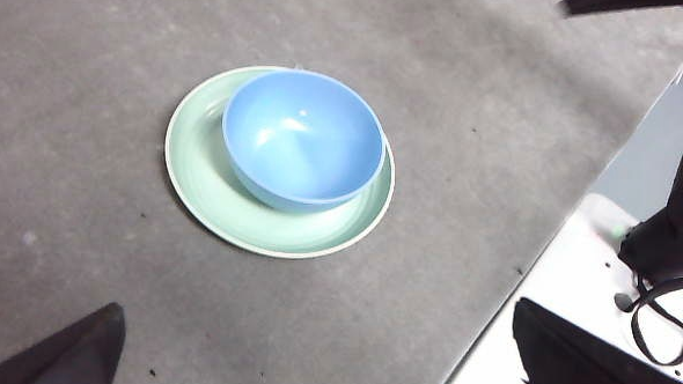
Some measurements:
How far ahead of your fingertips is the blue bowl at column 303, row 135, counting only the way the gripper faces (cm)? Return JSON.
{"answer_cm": 36.7}

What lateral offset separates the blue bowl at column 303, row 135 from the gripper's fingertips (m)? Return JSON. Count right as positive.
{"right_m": -0.017}

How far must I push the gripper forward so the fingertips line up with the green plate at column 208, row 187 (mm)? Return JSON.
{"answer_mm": 302}

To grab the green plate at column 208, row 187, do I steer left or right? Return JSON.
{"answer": "left"}

